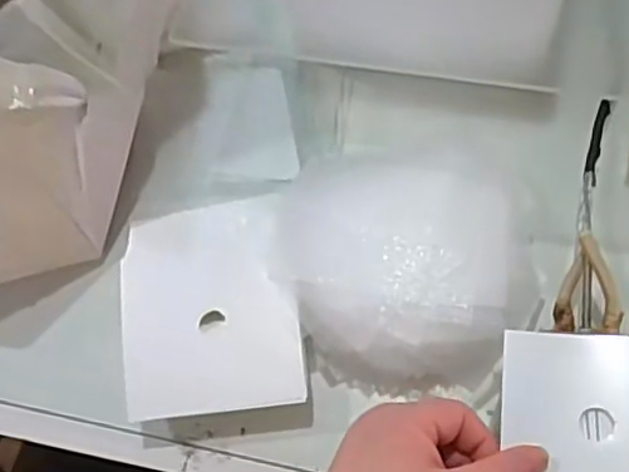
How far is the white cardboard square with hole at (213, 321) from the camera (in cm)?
42.1
